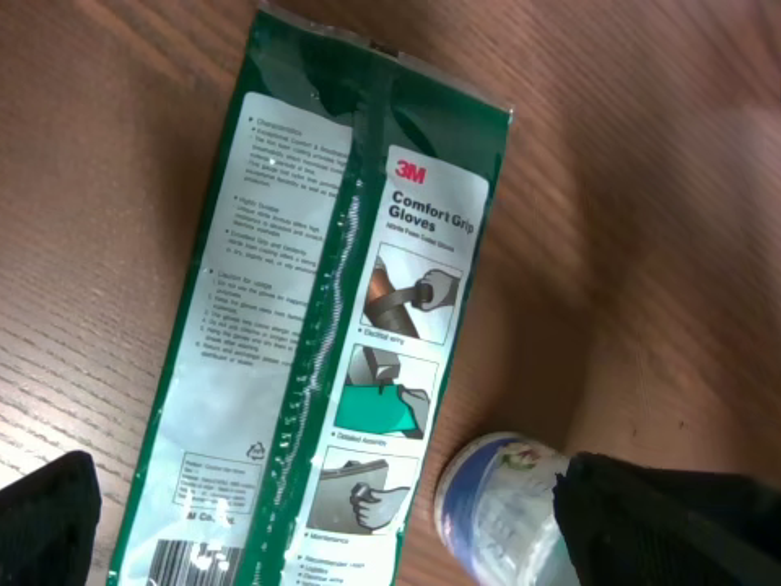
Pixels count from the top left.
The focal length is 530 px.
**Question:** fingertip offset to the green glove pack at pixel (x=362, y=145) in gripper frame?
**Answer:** The green glove pack is 1.6 centimetres to the right, 2.7 centimetres up and 17.6 centimetres forward.

